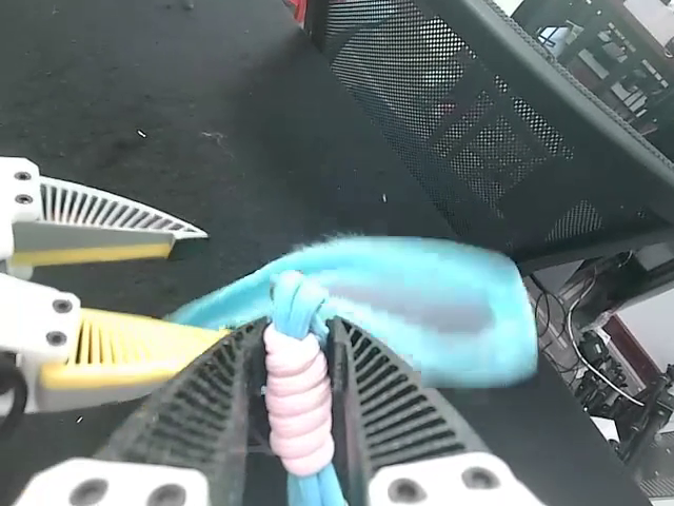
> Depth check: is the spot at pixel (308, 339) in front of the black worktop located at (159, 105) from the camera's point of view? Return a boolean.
True
